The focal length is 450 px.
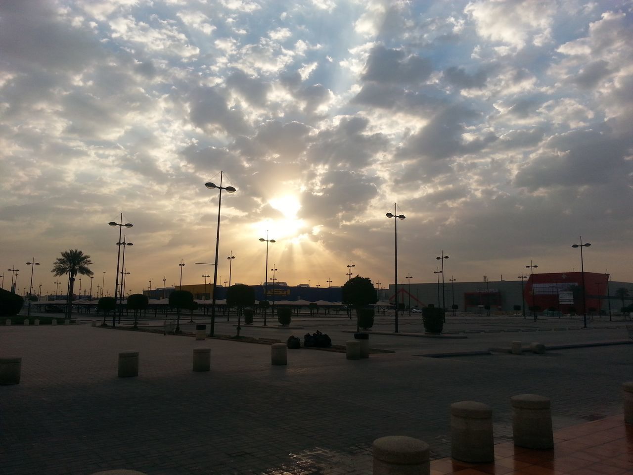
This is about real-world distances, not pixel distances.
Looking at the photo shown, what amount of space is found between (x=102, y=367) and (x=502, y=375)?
12431 millimetres

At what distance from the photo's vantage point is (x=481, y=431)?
5777 millimetres

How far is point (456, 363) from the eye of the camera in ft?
52.5

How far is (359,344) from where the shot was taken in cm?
1691

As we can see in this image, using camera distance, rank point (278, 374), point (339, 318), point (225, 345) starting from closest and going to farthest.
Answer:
1. point (278, 374)
2. point (225, 345)
3. point (339, 318)

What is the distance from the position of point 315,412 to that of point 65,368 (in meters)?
9.45

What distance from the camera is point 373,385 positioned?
1145cm

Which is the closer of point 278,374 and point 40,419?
point 40,419

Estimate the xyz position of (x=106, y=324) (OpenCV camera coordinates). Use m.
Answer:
(-21.17, 8.73, 45.53)

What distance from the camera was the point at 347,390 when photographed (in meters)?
10.8

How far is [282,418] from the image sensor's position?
8.16 meters

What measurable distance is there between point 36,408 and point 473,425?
26.3 feet

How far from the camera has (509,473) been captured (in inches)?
211

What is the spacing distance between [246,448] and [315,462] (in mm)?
1153

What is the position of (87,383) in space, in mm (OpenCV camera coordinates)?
(-5837, 3717, 11547)

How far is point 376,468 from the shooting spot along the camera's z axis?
446 cm

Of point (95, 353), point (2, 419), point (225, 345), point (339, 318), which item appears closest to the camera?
point (2, 419)

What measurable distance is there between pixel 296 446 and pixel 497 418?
3.94 metres

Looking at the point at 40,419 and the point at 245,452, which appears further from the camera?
the point at 40,419

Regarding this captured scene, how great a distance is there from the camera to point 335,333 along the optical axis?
1318 inches

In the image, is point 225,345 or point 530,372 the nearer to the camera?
point 530,372

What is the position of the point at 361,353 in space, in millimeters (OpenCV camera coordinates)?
(1678, 4330, 16969)

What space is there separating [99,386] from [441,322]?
2430 centimetres
